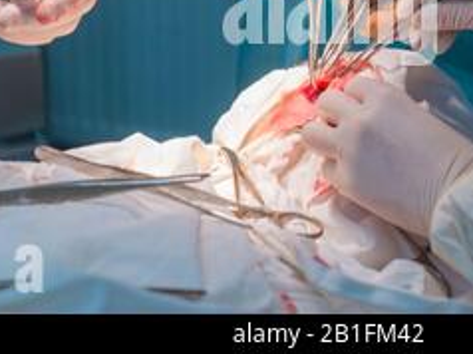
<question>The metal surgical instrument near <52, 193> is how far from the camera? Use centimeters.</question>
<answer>That's 96.9 cm.</answer>
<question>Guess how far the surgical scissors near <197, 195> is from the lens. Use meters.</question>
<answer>Estimated at 1.016 m.</answer>
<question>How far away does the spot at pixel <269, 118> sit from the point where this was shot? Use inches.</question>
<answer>Its depth is about 44.4 in.</answer>
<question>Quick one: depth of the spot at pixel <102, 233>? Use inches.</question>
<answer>Looks like 36.2 in.</answer>
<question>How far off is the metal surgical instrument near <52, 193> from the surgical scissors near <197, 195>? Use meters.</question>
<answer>My estimate is 0.091 m.</answer>
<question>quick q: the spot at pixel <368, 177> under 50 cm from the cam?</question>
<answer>no</answer>
